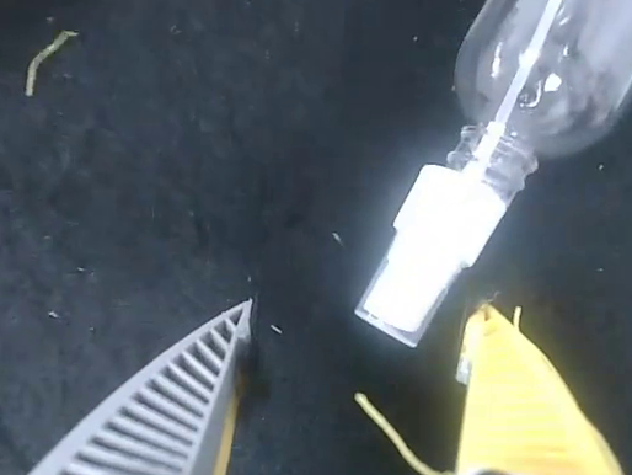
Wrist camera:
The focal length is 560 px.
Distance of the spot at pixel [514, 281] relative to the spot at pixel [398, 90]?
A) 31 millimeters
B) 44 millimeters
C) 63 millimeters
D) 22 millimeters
C)
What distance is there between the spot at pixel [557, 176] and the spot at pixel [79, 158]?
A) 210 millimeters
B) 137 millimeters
B)
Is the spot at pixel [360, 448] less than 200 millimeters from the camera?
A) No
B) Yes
B)
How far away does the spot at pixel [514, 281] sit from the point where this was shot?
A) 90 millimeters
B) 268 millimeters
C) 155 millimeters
C)
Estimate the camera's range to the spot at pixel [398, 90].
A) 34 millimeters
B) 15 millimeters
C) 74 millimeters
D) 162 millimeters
D)
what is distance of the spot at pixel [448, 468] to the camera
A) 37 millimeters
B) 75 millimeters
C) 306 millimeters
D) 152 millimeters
D)
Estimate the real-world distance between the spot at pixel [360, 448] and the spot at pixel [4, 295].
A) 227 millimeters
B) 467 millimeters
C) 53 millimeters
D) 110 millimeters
D)
